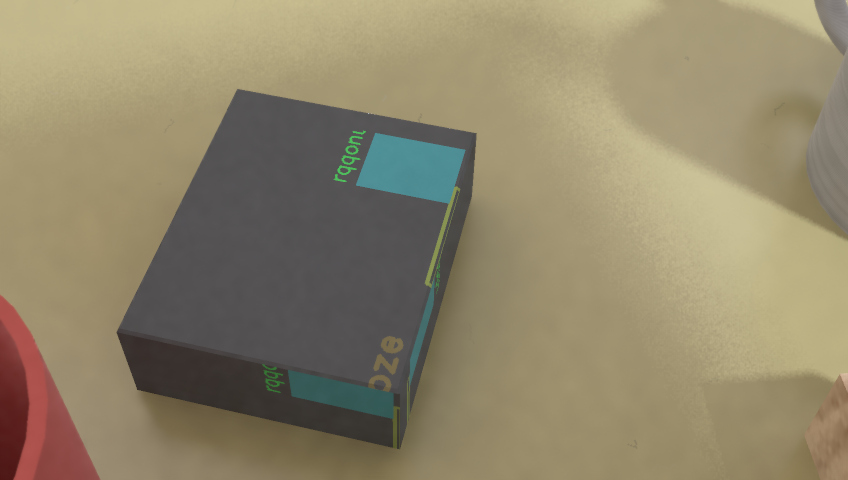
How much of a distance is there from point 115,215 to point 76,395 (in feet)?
0.21

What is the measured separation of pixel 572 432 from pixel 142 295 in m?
0.12

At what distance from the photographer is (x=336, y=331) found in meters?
0.29

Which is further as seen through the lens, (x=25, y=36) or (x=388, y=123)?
(x=25, y=36)

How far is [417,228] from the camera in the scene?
12.10 inches

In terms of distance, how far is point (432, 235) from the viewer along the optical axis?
0.31 metres

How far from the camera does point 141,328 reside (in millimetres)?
285

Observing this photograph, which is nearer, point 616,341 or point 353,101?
point 616,341

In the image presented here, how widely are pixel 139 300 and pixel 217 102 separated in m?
0.11

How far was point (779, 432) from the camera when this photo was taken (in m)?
0.30

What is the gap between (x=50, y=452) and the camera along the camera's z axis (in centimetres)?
18.5

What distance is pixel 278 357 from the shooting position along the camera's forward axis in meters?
0.28

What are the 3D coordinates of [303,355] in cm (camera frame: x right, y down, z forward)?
(-3.0, 2.9, 28.1)

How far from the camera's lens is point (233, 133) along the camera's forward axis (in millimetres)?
329

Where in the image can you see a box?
(305, 268)

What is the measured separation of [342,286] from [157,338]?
0.162ft

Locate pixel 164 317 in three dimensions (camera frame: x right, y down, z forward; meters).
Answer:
(-0.067, 0.020, 0.288)

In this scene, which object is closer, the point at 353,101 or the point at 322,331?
the point at 322,331
